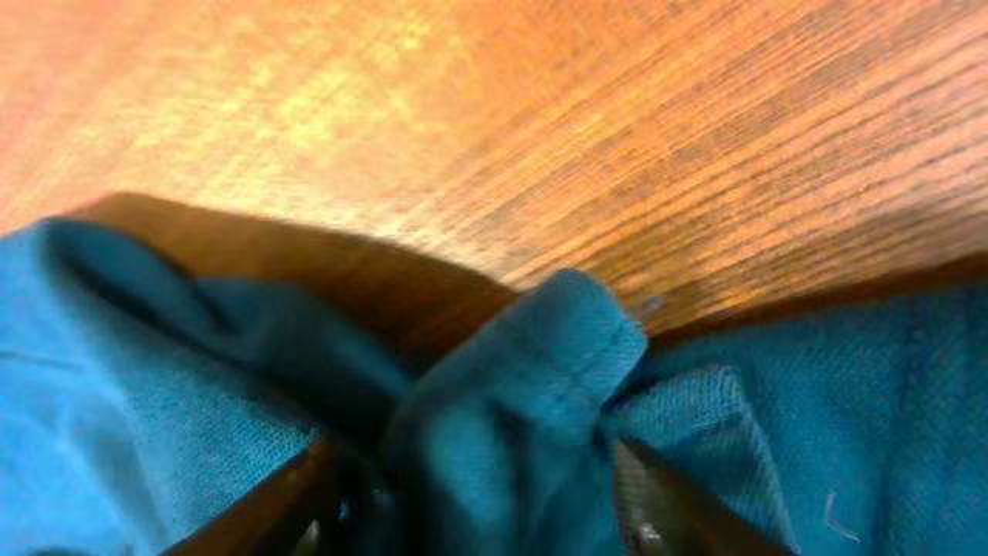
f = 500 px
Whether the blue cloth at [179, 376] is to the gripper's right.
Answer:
no
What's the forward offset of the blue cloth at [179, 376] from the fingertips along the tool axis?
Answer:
Approx. 3.4 centimeters.
